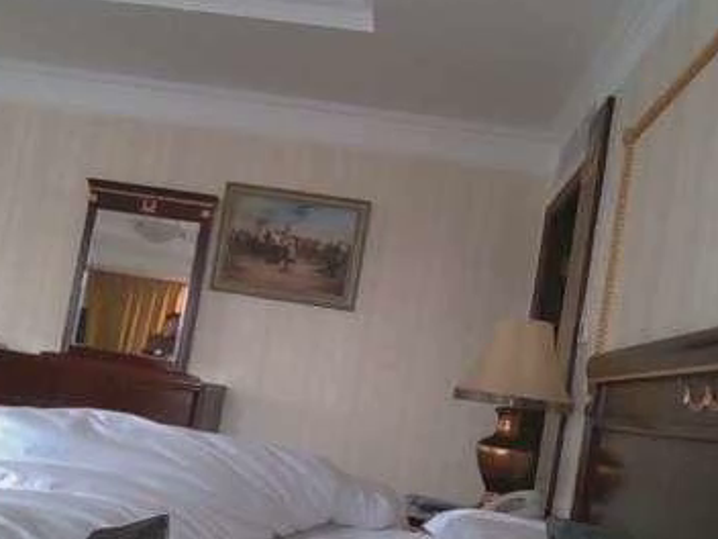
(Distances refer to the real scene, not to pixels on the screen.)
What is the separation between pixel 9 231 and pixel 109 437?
3.51 meters

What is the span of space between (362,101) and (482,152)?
2.308ft

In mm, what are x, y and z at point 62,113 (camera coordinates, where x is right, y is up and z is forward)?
(-1689, 884, 4564)

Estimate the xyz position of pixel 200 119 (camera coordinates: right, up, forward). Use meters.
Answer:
(-0.886, 0.830, 4.525)

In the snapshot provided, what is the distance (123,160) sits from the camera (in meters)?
4.51

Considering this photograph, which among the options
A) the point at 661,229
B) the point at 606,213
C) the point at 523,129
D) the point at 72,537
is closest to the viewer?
the point at 72,537

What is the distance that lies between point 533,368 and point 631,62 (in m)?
1.19

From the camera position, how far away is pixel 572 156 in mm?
3940

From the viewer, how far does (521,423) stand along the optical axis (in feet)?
9.66

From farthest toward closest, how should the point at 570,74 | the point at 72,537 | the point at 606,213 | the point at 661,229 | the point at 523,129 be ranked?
the point at 523,129 > the point at 570,74 > the point at 606,213 > the point at 661,229 > the point at 72,537

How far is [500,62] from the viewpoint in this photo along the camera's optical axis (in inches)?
144.41

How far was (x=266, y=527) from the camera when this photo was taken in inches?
66.15

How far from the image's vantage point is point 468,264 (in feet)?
14.22

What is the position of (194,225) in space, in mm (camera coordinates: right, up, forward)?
(-902, 235, 4390)

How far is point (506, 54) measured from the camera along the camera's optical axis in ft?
11.80

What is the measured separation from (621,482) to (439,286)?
7.573ft

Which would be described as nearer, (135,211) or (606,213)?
(606,213)

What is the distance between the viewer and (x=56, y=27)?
3990mm

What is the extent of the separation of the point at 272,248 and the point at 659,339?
274.0 centimetres

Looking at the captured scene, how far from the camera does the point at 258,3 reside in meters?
3.56

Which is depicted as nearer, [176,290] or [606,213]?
[606,213]

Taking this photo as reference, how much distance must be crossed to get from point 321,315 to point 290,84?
1.22 metres
